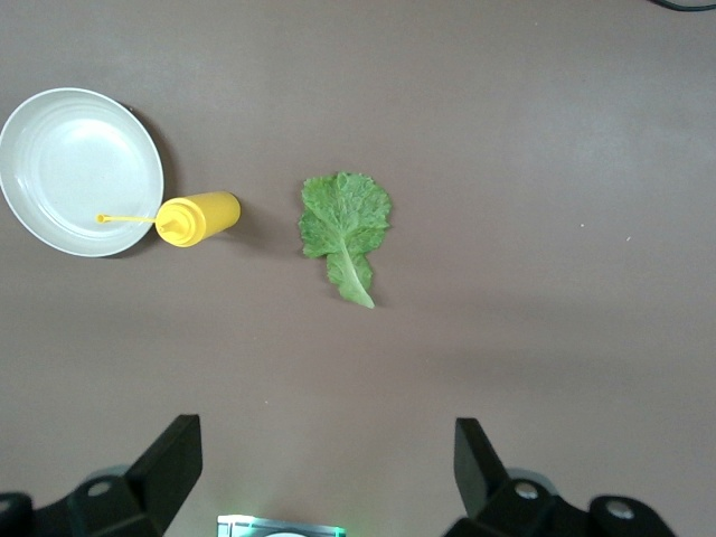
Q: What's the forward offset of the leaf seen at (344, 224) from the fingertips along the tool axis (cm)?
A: 38.4
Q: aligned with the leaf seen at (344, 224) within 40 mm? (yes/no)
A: no
